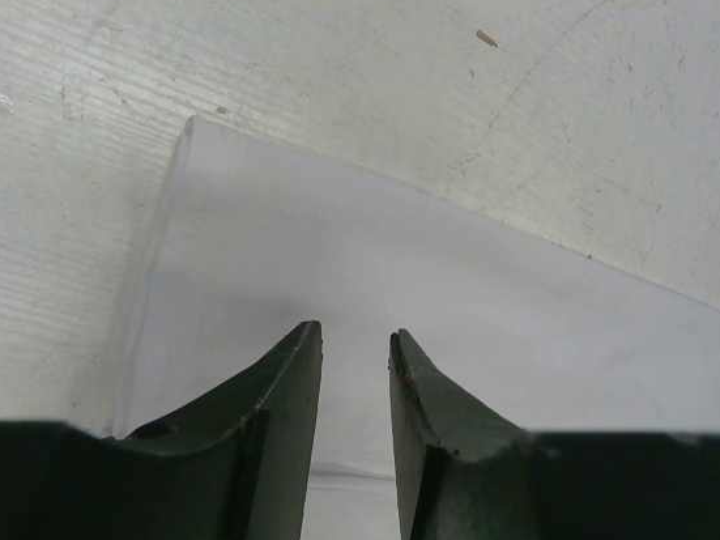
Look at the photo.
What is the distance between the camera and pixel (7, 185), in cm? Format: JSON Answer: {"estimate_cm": 17.5}
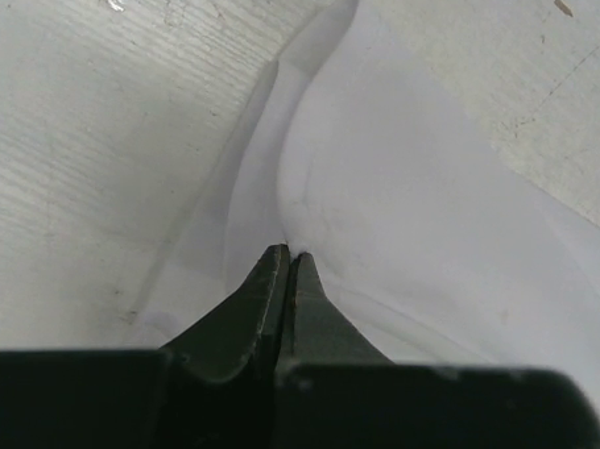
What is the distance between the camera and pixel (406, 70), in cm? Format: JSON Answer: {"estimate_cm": 21.4}
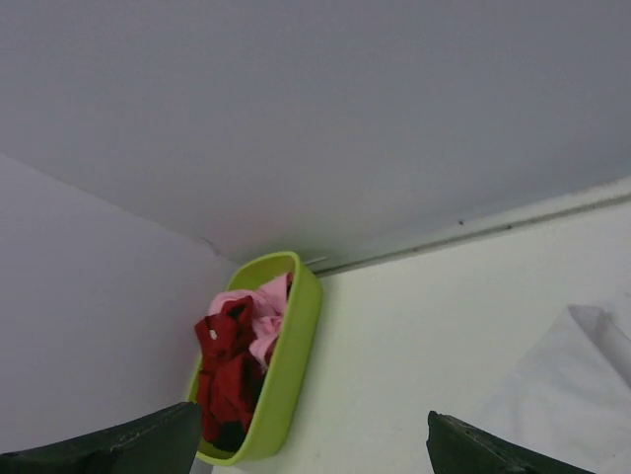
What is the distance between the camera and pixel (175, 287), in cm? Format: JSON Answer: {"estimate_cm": 78.5}
